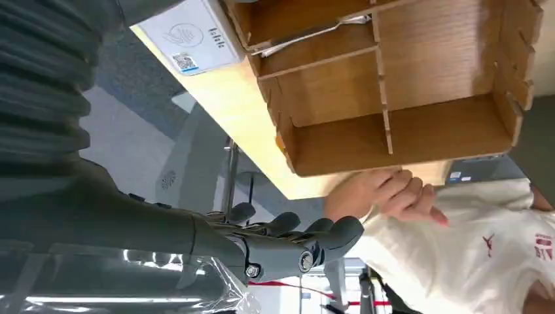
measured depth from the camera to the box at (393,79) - 27.0 centimeters
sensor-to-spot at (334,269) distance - 330.6 centimeters
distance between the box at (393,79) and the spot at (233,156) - 146.9 centimeters
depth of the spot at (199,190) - 124.1 centimeters
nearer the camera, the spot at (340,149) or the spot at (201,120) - the spot at (340,149)
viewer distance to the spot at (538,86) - 35.8 centimeters
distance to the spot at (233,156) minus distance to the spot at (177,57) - 138.9 centimeters
